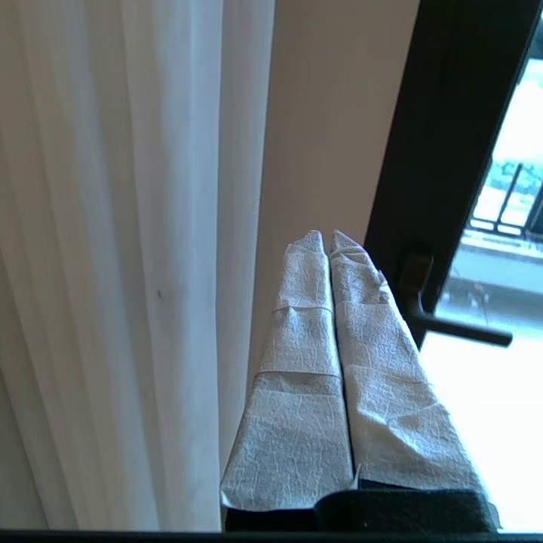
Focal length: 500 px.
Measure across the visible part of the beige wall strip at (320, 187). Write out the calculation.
Actual span ~ 10.6 cm
Edges: (262, 182), (374, 192)
Apparent span = sqrt((374 - 262)**2 + (192 - 182)**2) = 112 px
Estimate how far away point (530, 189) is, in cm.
206.9
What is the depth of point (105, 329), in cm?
36.2
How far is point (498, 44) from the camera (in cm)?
41.6
